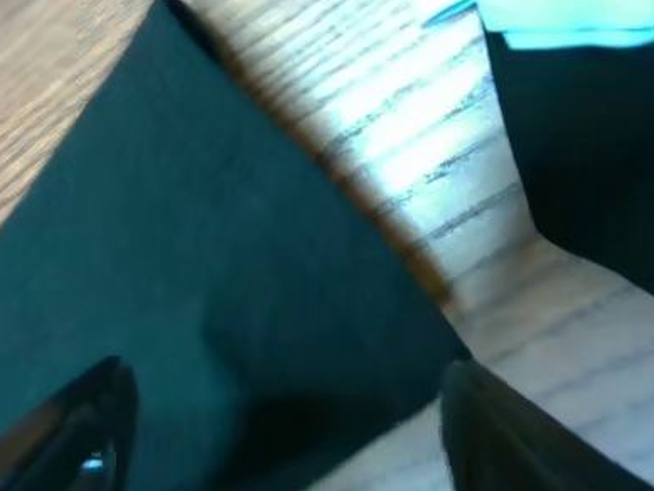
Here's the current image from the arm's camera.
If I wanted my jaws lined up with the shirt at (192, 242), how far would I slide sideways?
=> left: 24 mm
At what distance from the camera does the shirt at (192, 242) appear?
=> roughly 142 mm
